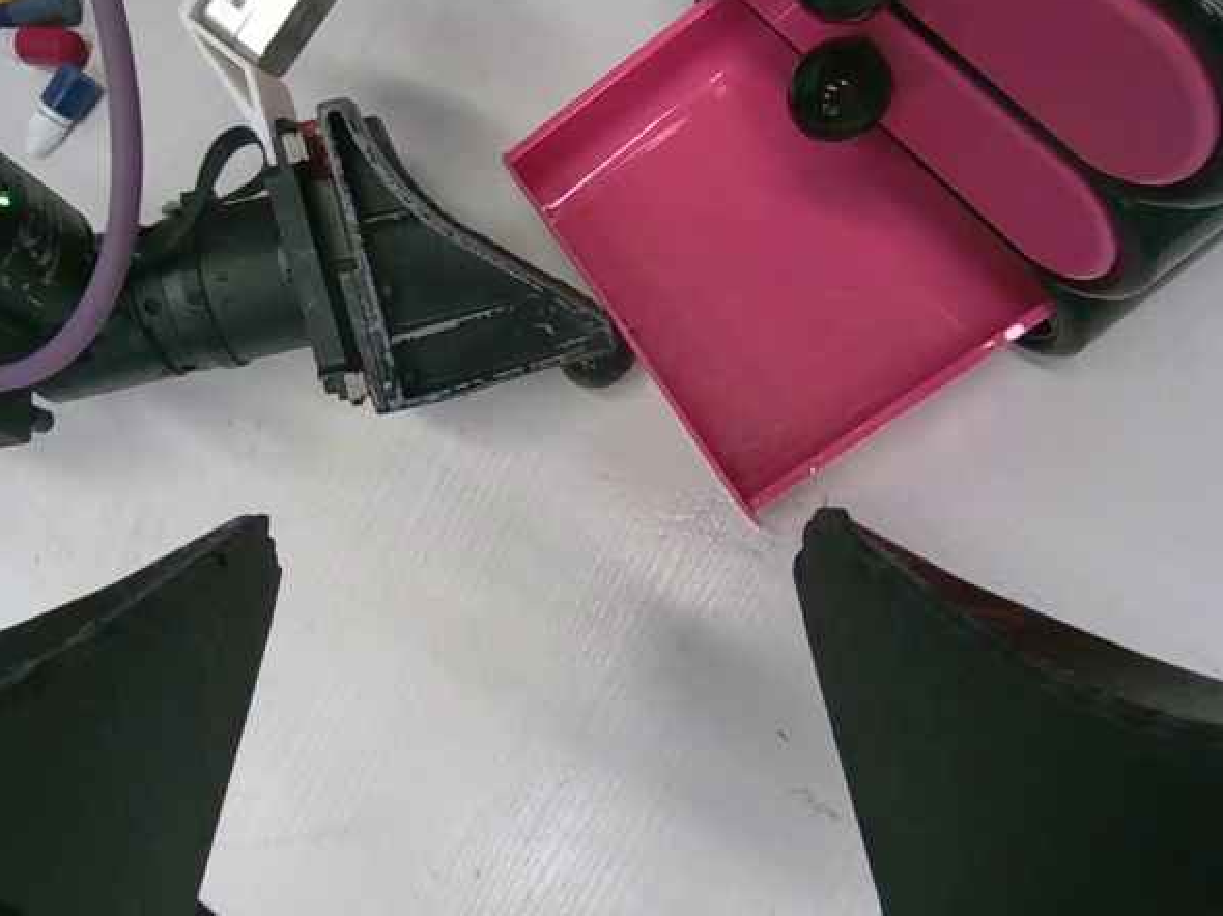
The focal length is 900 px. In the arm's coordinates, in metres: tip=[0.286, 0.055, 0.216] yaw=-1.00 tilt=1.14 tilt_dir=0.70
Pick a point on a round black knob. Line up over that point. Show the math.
Round black knob: pixel (838, 92)
Spot straight below the gripper: (690, 594)
Offset right in the picture ≈ 0.062 m
Offset up in the picture ≈ 0.137 m
Picture right, in the arm's axes = (cos(yaw), sin(yaw)) = (cos(-1.00), sin(-1.00)) = (0.540, -0.841)
Picture up, in the arm's axes = (-sin(yaw), cos(yaw)) = (0.841, 0.540)
Move = offset right × picture right + offset up × picture up = 0.062 × (0.540, -0.841) + 0.137 × (0.841, 0.540) = (0.149, 0.022) m
Target = tip + move = (0.286, 0.055) + (0.149, 0.022) = (0.435, 0.077) m
Length of the move = √(0.149² + 0.022²) = 0.151 m
Lined up already (within 0.02 m)? 0.151 ≥ 0.02, so no
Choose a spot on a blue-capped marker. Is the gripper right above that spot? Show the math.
Blue-capped marker: pixel (69, 96)
Spot straight below the gripper: (690, 594)
Offset right in the picture ≈ -0.311 m
Offset up in the picture ≈ 0.260 m
Picture right, in the arm's axes = (cos(yaw), sin(yaw)) = (cos(-1.00), sin(-1.00)) = (0.540, -0.841)
Picture up, in the arm's axes = (-sin(yaw), cos(yaw)) = (0.841, 0.540)
Move = offset right × picture right + offset up × picture up = -0.311 × (0.540, -0.841) + 0.260 × (0.841, 0.540) = (0.051, 0.402) m
Target = tip + move = (0.286, 0.055) + (0.051, 0.402) = (0.337, 0.457) m
Length of the move = √(0.051² + 0.402²) = 0.405 m
Lined up (within 0.02 m)? 0.405 ≥ 0.02, so no
